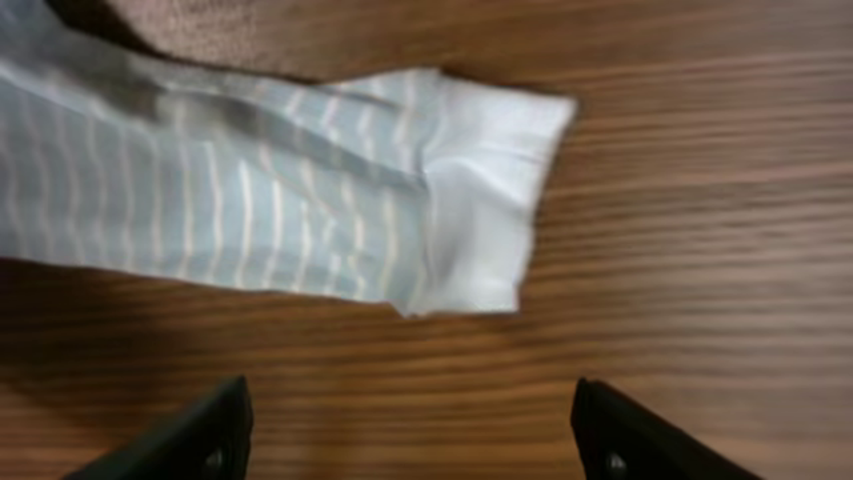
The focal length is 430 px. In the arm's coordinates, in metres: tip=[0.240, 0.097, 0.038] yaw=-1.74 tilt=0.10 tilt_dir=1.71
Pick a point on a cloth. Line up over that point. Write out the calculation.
Cloth: pixel (348, 191)
Spot straight below the gripper: (437, 277)
Offset right in the image ≈ -0.028 m
Offset up in the image ≈ 0.028 m
Image right, in the arm's axes = (cos(yaw), sin(yaw)) = (cos(-1.74), sin(-1.74)) = (-0.168, -0.986)
Image up, in the arm's axes = (-sin(yaw), cos(yaw)) = (0.986, -0.168)
Move = offset right · image right + offset up · image up = -0.028 · (-0.168, -0.986) + 0.028 · (0.986, -0.168) = (0.032, 0.023) m
New position = tip + move = (0.240, 0.097) + (0.032, 0.023) = (0.272, 0.120) m
Distance to move = √(0.032² + 0.023²) = 0.039 m
Lined up already (within 0.02 m)? 0.039 ≥ 0.02, so no
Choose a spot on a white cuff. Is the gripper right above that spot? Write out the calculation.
White cuff: pixel (489, 151)
Spot straight below the gripper: (437, 277)
Offset right in the image ≈ 0.013 m
Offset up in the image ≈ 0.043 m
Image right, in the arm's axes = (cos(yaw), sin(yaw)) = (cos(-1.74), sin(-1.74)) = (-0.168, -0.986)
Image up, in the arm's axes = (-sin(yaw), cos(yaw)) = (0.986, -0.168)
Move = offset right · image right + offset up · image up = 0.013 · (-0.168, -0.986) + 0.043 · (0.986, -0.168) = (0.040, -0.020) m
New position = tip + move = (0.240, 0.097) + (0.040, -0.020) = (0.280, 0.077) m
Distance to move = √(0.040² + (-0.020)²) = 0.045 m
Lined up (within 0.02 m)? 0.045 ≥ 0.02, so no
